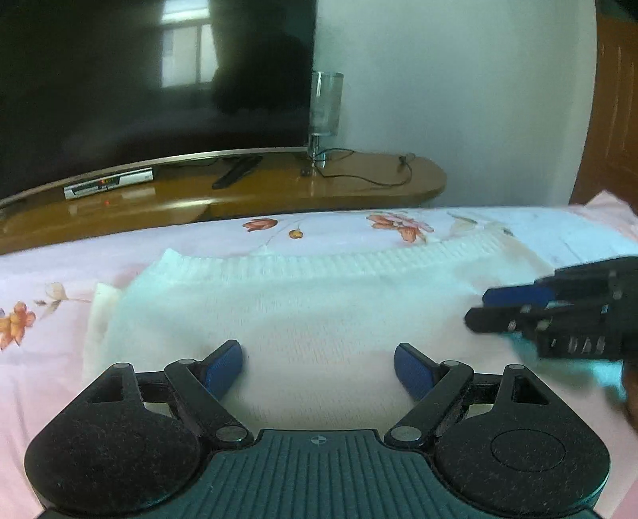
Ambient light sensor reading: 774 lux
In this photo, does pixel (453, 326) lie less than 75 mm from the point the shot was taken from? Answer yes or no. No.
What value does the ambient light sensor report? The ambient light sensor reports 774 lux.
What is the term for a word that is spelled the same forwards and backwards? Such a word is called a palindrome.
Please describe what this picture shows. A black gripper is positioned before a white knitted item lying on a pale pink floral cloth, with part of a second gripper at the right and a television on a wooden stand in the background.
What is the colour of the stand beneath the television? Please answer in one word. Brown
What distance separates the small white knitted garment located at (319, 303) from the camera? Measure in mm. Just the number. 198
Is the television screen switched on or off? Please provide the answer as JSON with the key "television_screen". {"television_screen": "off"}
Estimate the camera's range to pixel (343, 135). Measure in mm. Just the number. 952
